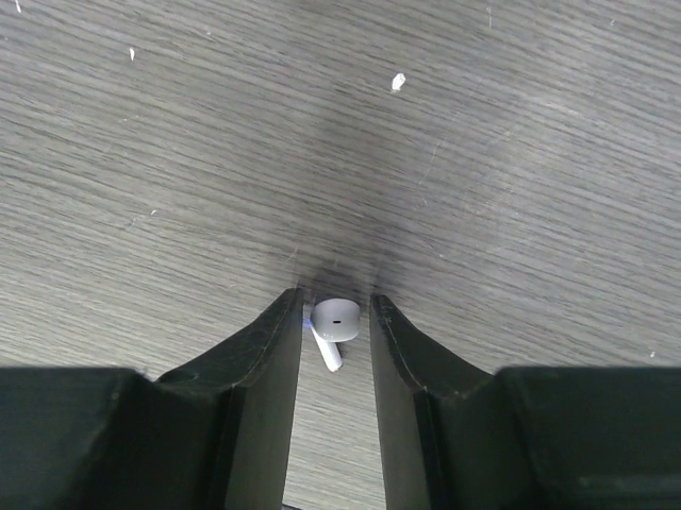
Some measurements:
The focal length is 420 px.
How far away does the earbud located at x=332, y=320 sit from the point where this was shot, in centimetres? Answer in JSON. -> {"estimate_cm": 14.6}
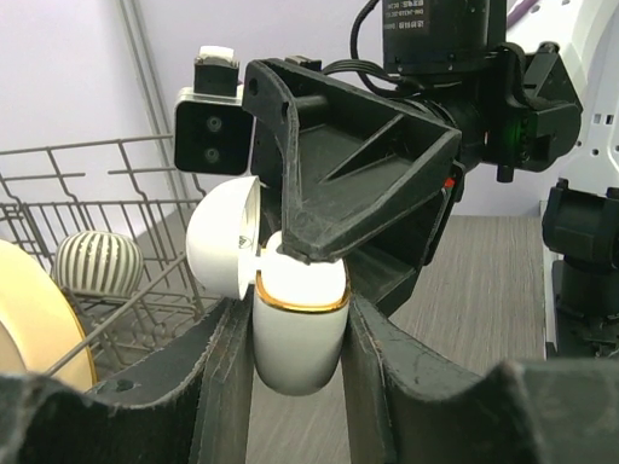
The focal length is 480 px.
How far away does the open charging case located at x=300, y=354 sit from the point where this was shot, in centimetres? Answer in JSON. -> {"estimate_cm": 11.6}
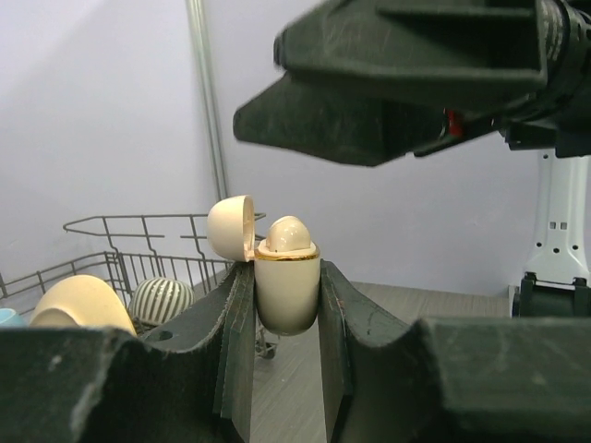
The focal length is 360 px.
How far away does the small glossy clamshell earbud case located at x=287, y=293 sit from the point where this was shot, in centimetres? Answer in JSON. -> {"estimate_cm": 11.6}
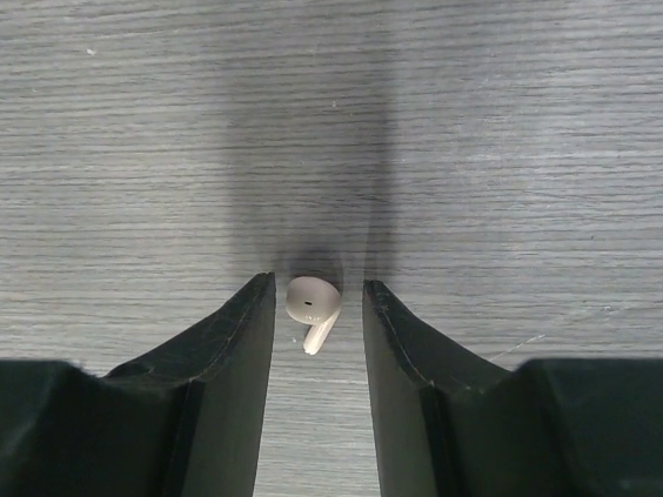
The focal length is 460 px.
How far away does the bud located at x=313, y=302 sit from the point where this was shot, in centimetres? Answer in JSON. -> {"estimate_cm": 14.9}
